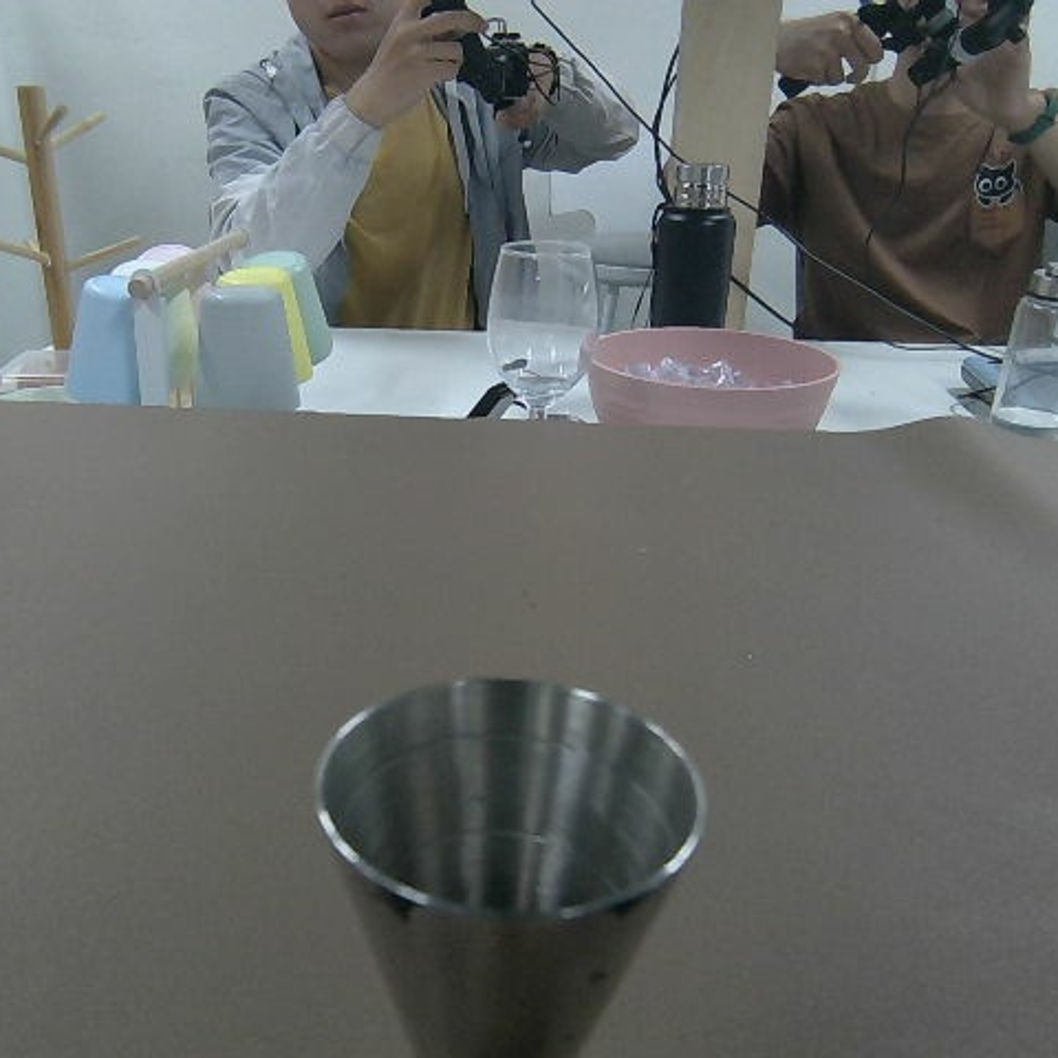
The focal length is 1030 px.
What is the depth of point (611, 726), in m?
0.142
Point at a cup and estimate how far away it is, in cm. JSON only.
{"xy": [510, 821], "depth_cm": 15.0}
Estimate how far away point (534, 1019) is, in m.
0.118
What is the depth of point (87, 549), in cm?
46.0
